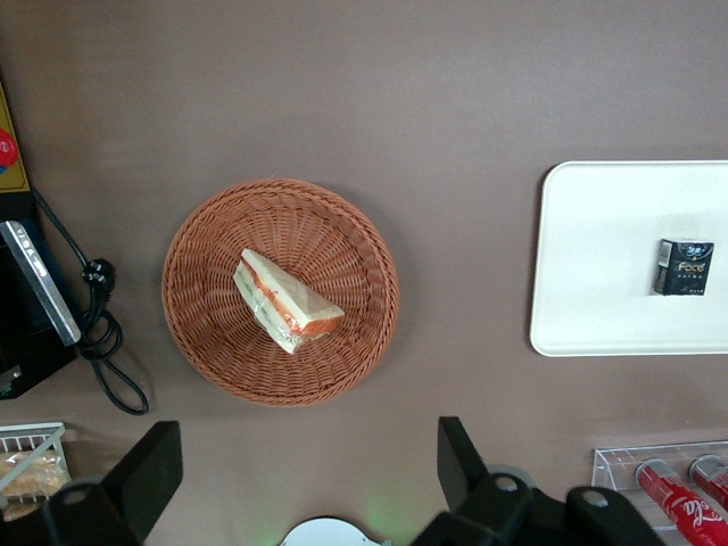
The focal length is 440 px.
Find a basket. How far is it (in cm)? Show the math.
Location: (297, 222)
Endpoints: (163, 292), (398, 292)
Apparent size = 398 - 163 = 235 px
True size ≈ 28.7 cm
Distance from the camera = focal length × true size / apparent size = 440 × 28.7 / 235 = 53.7 cm
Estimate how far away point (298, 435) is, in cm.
65.1
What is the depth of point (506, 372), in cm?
63.1
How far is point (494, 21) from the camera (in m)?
0.518
